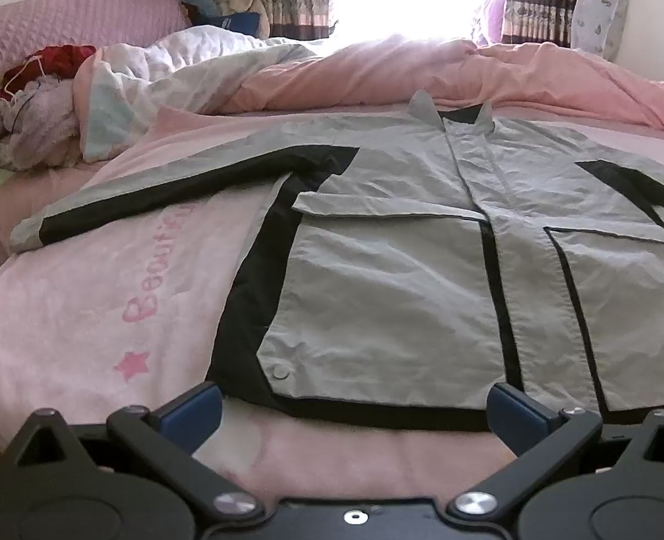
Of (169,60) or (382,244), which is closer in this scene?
(382,244)

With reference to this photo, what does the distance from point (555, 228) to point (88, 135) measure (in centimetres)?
93.5

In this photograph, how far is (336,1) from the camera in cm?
225.7

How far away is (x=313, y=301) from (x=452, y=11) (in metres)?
3.259

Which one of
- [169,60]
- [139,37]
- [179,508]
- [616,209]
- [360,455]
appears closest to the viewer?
[179,508]

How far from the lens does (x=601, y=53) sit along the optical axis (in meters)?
1.854

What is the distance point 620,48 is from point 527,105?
1864 millimetres

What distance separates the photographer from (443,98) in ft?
3.009

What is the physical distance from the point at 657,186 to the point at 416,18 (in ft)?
9.783

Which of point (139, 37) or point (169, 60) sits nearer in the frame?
point (169, 60)

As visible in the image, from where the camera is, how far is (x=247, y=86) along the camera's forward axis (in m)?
0.919

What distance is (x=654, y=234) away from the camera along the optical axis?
1.284 feet

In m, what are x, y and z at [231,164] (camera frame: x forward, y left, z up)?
(0.581, 0.152, 0.157)

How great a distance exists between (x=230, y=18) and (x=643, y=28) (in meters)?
2.487

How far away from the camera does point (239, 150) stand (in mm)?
652

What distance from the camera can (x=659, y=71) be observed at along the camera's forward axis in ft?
4.749

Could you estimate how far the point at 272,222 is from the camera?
1.494ft

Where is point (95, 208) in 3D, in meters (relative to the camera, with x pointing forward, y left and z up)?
(0.526, 0.355, 0.093)

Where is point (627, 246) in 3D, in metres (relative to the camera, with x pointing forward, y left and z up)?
(0.375, -0.339, 0.030)

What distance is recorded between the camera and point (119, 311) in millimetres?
372

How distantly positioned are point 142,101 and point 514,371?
95.4 cm

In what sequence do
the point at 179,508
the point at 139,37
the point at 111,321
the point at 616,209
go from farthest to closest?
the point at 139,37 > the point at 616,209 > the point at 111,321 > the point at 179,508

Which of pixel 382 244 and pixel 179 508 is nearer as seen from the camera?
pixel 179 508
